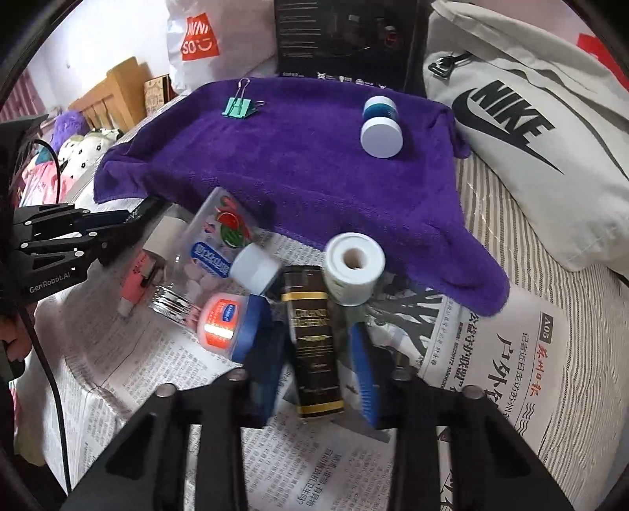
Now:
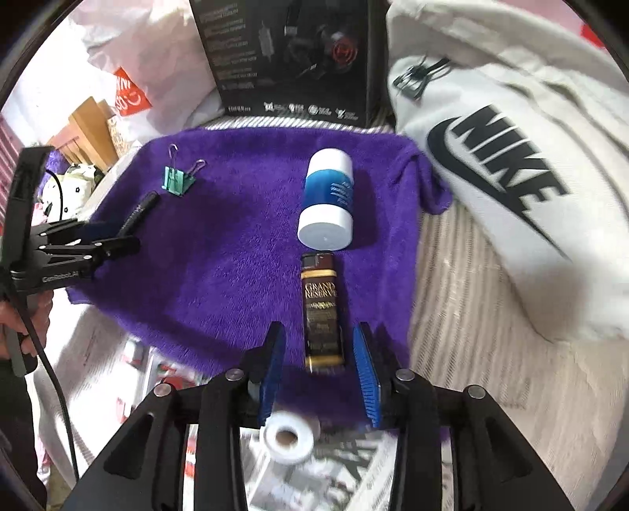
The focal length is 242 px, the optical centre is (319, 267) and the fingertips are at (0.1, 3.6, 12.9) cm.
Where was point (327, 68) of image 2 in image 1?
[378, 50]
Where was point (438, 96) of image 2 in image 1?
[461, 76]
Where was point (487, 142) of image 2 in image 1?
[496, 102]
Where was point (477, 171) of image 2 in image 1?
[490, 121]
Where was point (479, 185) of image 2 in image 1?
[490, 133]
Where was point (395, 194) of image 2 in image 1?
[430, 134]
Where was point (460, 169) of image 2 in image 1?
[477, 123]
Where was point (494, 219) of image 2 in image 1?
[504, 155]
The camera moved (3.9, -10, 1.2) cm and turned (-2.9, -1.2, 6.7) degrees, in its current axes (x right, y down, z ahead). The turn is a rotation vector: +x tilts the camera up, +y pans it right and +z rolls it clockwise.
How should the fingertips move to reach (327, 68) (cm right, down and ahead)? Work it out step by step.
Same point in image 1: (378, 50)
Lens distortion: too large to triangulate
Depth by eye ~ 19.0 cm
Right of the camera ~ 0.8 cm
Down from the camera ~ -20.9 cm
Offset = (right, down, depth) - fingertips = (0.8, -20.9, 19.0) - (0.1, 3.6, 12.9) = (0.7, -24.5, 6.1) cm
Between the fingers? no
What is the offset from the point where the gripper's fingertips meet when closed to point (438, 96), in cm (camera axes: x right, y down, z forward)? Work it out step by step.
Same point in image 1: (461, 76)
Lens distortion: too large to triangulate
Depth by eye ~ 14.4 cm
Right of the camera ~ 9.8 cm
Down from the camera ~ -14.1 cm
Offset = (right, down, depth) - fingertips = (9.8, -14.1, 14.4) - (0.1, 3.6, 12.9) = (9.7, -17.7, 1.5) cm
Between the fingers? no
